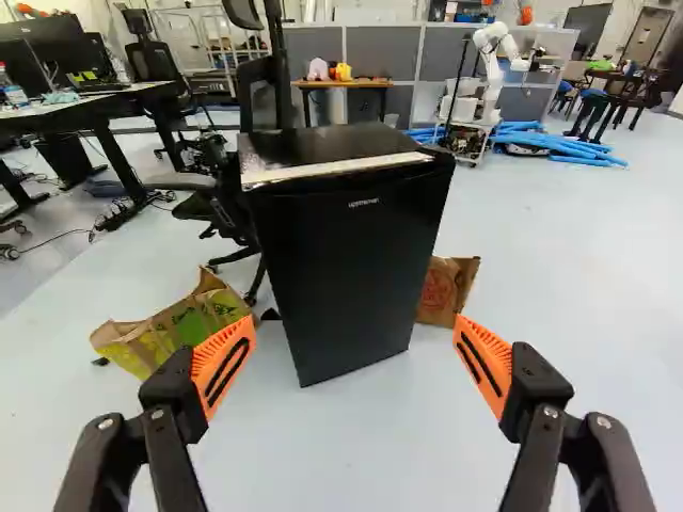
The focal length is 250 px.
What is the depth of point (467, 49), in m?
2.48
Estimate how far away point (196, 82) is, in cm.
462.7
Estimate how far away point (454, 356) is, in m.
1.06
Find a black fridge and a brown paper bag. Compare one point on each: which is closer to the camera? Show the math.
Black fridge: pixel (347, 229), depth ≈ 57.5 cm
Brown paper bag: pixel (449, 280), depth ≈ 108.2 cm
Compare the depths: 57.5 < 108.2
Closer: black fridge
